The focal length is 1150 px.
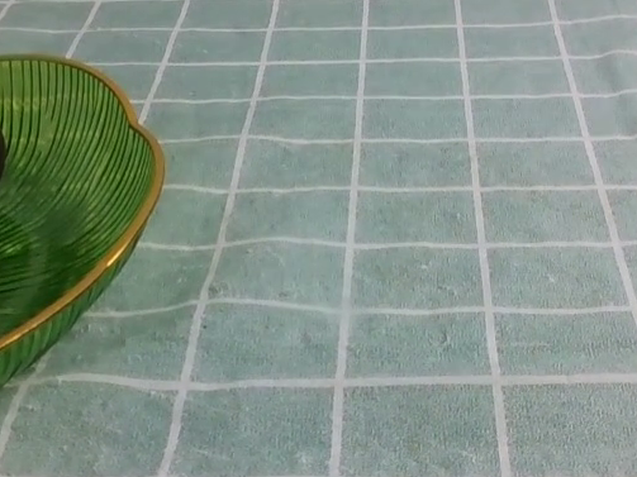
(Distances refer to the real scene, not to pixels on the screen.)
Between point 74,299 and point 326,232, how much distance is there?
0.118m

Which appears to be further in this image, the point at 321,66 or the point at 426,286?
the point at 321,66

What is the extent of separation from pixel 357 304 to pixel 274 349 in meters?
0.035

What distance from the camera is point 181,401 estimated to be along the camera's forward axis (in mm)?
347

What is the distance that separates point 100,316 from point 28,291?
1.33 inches

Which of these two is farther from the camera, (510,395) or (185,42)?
(185,42)

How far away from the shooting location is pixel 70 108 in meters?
0.449

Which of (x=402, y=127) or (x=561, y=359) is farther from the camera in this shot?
(x=402, y=127)

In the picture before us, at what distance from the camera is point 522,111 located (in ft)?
1.626

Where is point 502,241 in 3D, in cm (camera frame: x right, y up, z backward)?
(6.7, -0.1, -41.4)

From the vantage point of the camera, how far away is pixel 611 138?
1.549 feet

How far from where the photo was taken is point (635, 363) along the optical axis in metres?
0.351

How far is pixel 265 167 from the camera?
46.5 cm

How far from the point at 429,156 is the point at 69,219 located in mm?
145

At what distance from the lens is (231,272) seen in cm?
40.4

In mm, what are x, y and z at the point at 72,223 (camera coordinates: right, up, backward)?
(-90, 6, -427)

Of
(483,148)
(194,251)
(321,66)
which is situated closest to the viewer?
(194,251)

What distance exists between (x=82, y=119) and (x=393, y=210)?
124 mm

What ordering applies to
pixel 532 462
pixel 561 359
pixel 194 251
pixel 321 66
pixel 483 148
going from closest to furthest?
pixel 532 462, pixel 561 359, pixel 194 251, pixel 483 148, pixel 321 66

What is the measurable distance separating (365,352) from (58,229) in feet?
0.438

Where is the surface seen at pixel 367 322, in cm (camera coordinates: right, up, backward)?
(1.6, -2.8, -37.7)

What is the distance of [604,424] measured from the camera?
0.330 metres

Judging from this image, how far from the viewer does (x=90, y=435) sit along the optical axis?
337mm
